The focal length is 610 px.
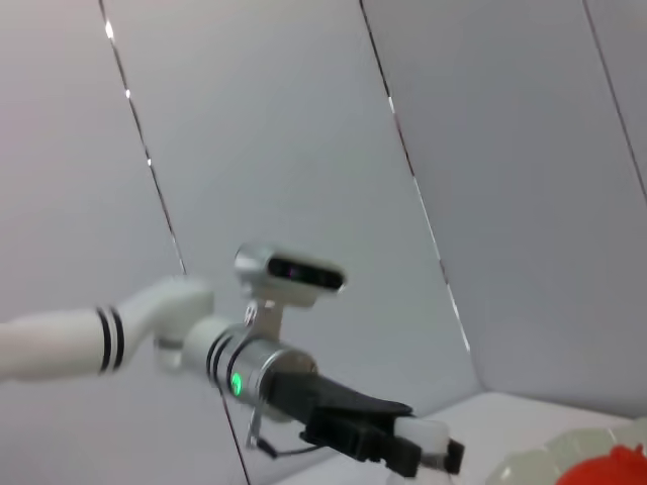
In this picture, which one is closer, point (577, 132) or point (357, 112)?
point (577, 132)

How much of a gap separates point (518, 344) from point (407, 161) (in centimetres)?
33.7

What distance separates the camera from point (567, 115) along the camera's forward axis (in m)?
0.714

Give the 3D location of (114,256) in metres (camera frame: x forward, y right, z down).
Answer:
(0.857, -0.300, 0.017)

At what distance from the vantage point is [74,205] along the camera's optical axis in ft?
2.773

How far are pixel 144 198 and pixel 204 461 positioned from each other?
0.384m

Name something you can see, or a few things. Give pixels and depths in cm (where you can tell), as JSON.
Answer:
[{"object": "orange", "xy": [612, 470], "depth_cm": 48.0}, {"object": "bottle cap", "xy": [424, 435]}]

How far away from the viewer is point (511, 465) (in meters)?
0.602

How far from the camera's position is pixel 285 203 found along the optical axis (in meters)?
0.941

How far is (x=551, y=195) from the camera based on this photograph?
0.766m

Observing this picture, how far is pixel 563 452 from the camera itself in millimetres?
606

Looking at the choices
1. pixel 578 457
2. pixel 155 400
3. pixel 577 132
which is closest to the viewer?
pixel 578 457

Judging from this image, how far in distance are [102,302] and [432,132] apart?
0.543 m

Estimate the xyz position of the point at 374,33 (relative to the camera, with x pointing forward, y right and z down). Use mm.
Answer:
(1018, 73, -348)

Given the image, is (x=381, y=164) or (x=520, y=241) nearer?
(x=520, y=241)

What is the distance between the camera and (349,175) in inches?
38.50

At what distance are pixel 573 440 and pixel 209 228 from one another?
1.812 ft

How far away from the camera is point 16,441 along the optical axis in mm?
807
